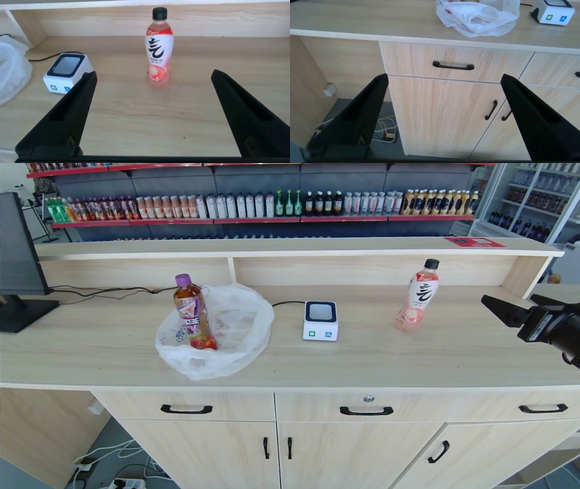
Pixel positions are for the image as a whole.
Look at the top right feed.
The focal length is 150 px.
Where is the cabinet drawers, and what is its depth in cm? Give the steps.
Location: (416, 59)
Opposite edges: (383, 57), (523, 68)
Size in the image = sqrt((523 - 383)^2 + (68 - 57)^2) = 140 px
True size: about 43.9 cm
Distance = focal length * true size / size in the image = 150 * 43.9 / 140 = 47.0 cm
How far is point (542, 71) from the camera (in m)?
0.47
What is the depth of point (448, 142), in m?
0.86
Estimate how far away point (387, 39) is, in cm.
41.6
